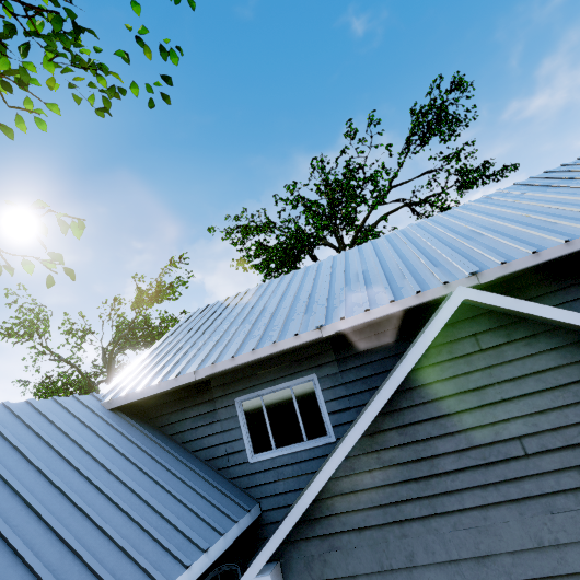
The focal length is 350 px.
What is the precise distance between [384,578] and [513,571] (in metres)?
1.29

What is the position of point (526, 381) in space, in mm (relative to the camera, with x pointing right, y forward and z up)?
(2525, 3683, -980)

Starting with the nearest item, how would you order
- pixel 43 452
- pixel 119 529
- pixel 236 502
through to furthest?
pixel 119 529, pixel 43 452, pixel 236 502

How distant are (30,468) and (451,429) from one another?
6260 millimetres

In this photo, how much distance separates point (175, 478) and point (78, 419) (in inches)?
96.6

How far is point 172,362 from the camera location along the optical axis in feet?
29.5

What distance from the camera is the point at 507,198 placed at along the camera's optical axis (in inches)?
392

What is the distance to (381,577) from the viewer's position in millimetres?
3756

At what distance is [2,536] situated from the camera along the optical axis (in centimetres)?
426

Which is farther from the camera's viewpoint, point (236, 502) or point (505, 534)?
point (236, 502)

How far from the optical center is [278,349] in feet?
23.5

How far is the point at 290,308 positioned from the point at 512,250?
5.03 meters

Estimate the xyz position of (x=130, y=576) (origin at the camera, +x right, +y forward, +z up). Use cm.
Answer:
(-207, 450, -374)

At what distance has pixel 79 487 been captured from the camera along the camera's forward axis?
557cm

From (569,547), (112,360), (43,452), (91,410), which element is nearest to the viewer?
(569,547)

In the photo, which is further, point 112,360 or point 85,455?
point 112,360

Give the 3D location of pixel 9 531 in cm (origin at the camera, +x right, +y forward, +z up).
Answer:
(-350, 433, -301)

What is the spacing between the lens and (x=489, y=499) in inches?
141

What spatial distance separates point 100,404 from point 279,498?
4757mm

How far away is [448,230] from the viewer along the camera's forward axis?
373 inches

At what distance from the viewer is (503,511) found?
11.6 ft

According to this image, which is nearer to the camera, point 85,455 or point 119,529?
point 119,529

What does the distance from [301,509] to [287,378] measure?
3763 mm
